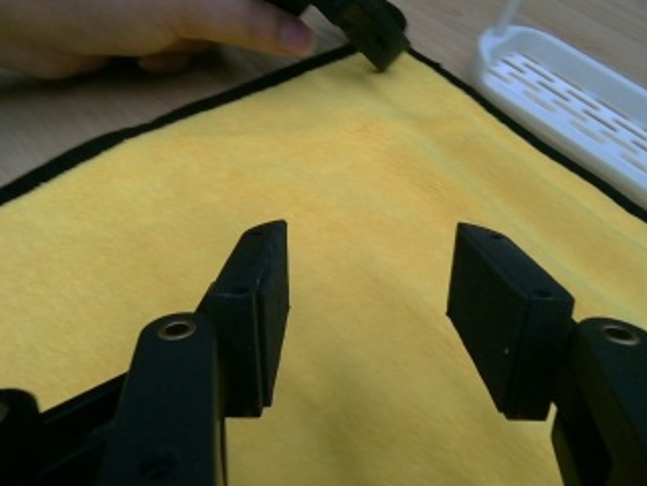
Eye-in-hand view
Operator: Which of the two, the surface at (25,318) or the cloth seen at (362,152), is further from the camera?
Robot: cloth seen at (362,152)
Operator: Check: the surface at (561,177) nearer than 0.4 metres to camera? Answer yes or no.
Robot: yes
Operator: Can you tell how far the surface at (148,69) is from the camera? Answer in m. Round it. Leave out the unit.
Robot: 0.24
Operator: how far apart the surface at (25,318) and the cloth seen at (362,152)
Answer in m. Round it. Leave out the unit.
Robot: 0.16
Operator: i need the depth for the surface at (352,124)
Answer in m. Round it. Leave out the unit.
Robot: 0.24
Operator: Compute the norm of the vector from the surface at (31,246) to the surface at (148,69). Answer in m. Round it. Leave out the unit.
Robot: 0.12
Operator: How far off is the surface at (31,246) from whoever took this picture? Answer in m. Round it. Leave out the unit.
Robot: 0.17
